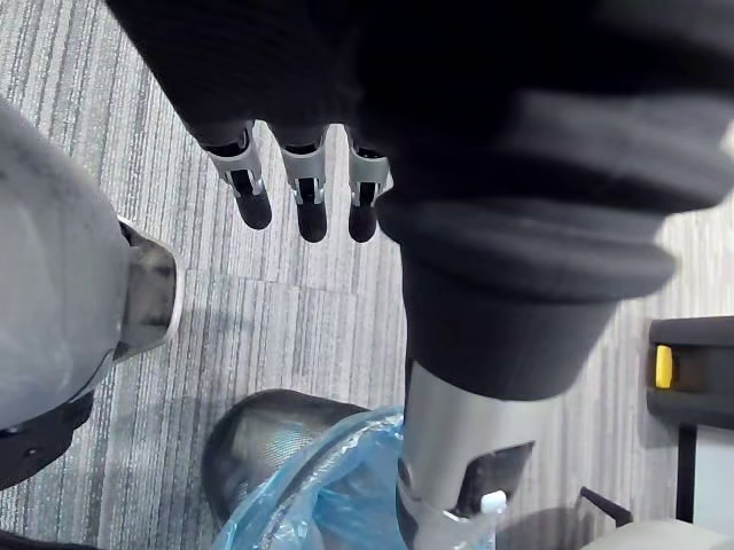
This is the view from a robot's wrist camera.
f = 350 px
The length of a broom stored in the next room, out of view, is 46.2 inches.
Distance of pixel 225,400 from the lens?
approx. 416 mm
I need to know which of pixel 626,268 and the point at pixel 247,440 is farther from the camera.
the point at pixel 247,440
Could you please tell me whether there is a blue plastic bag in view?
Yes, there is a blue plastic bag at the bottom of the photo.
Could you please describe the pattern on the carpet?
Grey, streaky stripes
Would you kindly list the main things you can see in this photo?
I can see robotic fingers, a black and silver robotic arm, a translucent blue plastic bag, a black object with a yellow part, and a grey carpeted floor.
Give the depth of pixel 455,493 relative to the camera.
approx. 86 mm
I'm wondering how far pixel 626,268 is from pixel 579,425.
approx. 972 mm
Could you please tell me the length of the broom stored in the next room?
The broom stored in the next room is 46.2 inches long.
